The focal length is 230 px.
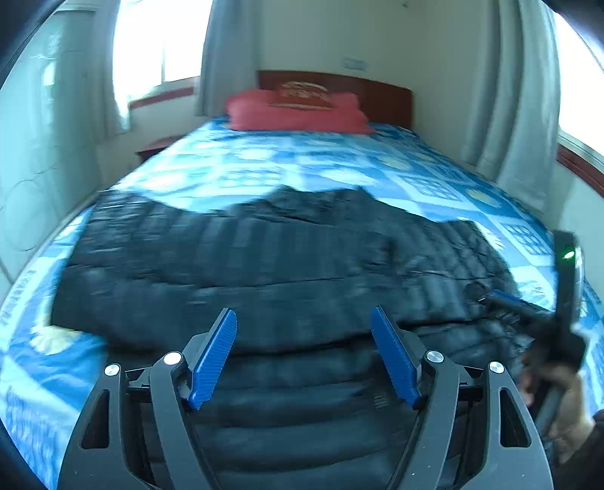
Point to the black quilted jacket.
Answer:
(264, 271)

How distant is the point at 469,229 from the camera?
38.3 centimetres

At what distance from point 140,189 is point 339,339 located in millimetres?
627

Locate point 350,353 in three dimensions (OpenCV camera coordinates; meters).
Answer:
(0.044, 0.096, 0.204)

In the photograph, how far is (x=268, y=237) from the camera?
0.317 metres

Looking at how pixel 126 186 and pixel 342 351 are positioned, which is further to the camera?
pixel 126 186

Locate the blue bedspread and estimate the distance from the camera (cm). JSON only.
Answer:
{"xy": [302, 161], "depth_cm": 69.0}

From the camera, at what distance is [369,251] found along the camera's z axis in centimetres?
30.9

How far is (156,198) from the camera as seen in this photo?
467 millimetres

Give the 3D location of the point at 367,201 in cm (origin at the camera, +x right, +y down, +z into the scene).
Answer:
(12.7, -10.4, 44.5)

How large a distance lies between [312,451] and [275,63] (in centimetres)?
183.8

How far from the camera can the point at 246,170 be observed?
1.995 feet

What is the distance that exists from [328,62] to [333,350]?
1780 millimetres

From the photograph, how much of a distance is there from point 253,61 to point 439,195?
4.765 ft

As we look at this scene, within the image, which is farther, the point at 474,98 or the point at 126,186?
the point at 474,98

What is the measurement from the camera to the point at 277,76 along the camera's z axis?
1.250 meters

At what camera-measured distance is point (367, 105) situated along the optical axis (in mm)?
1378

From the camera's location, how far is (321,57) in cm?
120.2

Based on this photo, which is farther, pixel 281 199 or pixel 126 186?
pixel 126 186
